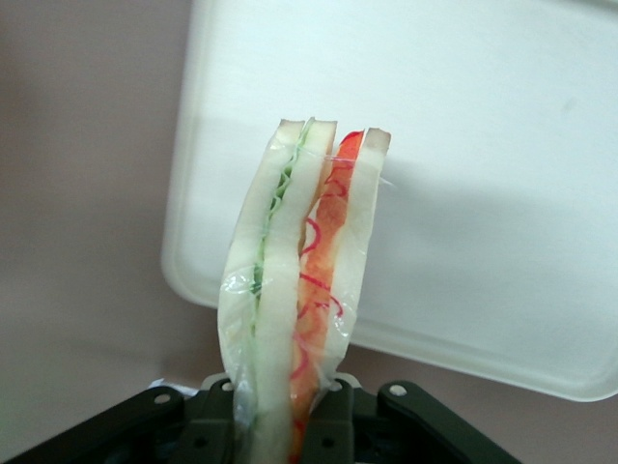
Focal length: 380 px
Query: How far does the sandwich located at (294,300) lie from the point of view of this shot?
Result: approximately 0.105 m
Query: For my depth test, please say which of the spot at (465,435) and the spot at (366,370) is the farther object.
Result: the spot at (366,370)
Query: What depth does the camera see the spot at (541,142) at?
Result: approximately 0.246 m
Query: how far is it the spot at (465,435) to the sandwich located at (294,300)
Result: approximately 0.055 m
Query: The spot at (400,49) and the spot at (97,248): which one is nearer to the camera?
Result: the spot at (400,49)
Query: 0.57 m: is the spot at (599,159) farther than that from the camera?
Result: no
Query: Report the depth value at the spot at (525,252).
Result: approximately 0.273 m
